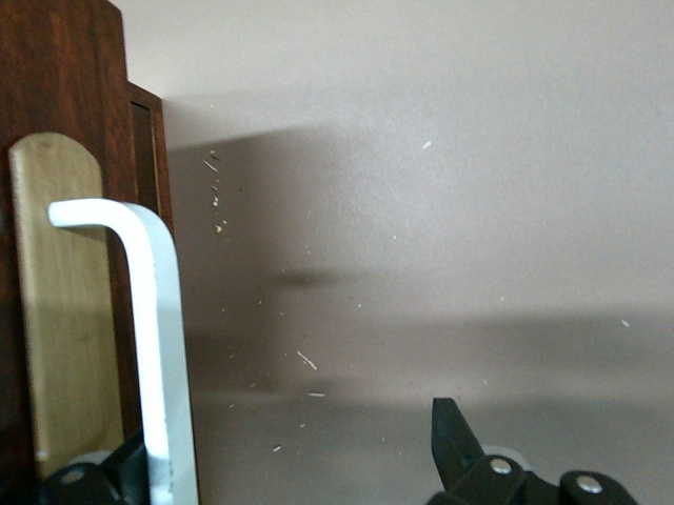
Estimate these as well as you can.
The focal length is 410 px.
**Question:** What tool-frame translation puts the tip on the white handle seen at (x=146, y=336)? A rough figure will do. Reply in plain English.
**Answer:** The fingertips need to go 44 mm left, 44 mm up and 47 mm back.

